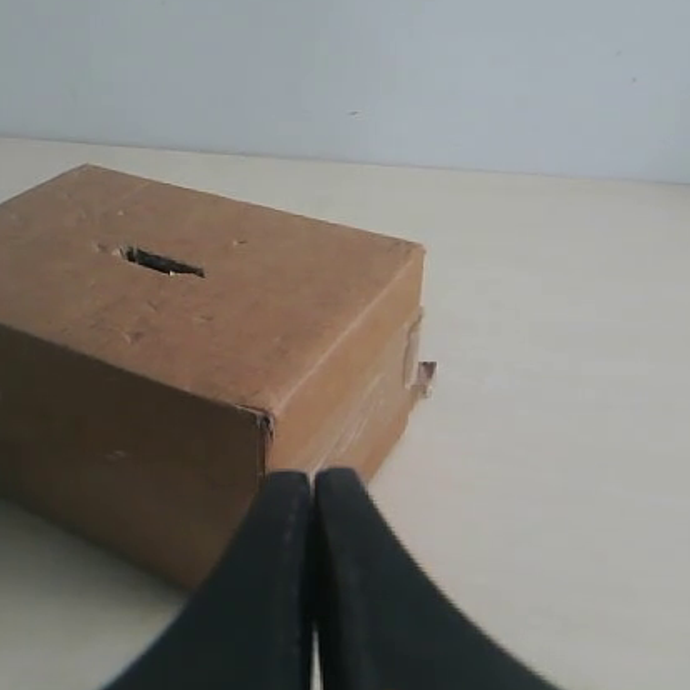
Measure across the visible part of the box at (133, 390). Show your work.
Actual size ≈ 16.6 cm
Opposite edges: (97, 542), (181, 189)
Size in pixels = √((181 − 97)² + (542 − 189)²) = 363 px
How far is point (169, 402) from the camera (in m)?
0.272
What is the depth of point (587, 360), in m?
0.457
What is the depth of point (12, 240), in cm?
35.8
